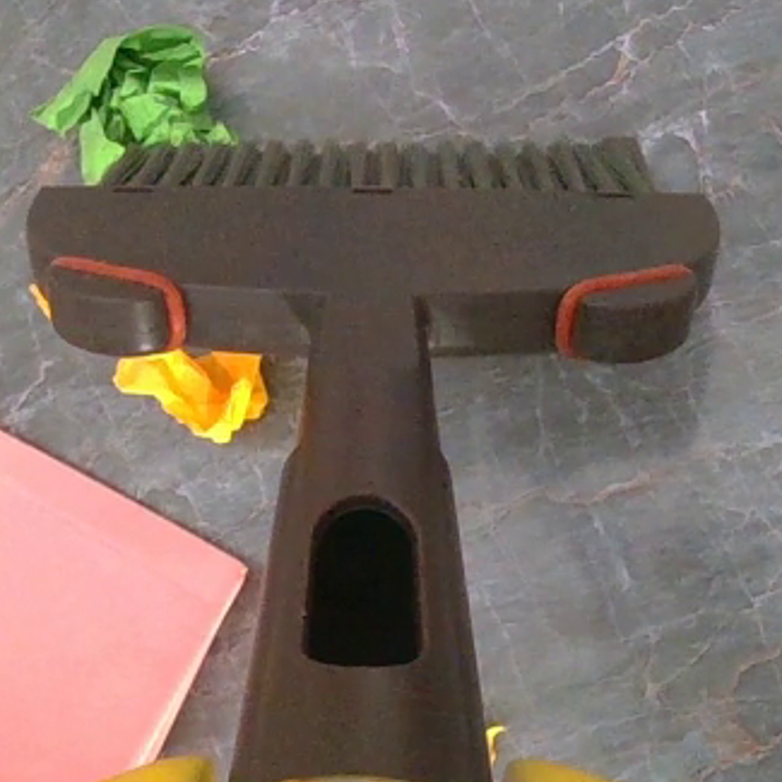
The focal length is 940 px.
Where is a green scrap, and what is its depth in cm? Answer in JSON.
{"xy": [135, 87], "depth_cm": 29.2}
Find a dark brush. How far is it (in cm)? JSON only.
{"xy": [369, 246], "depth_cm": 18.4}
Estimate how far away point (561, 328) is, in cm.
17.1
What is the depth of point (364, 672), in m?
0.09
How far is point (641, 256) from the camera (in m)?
0.18
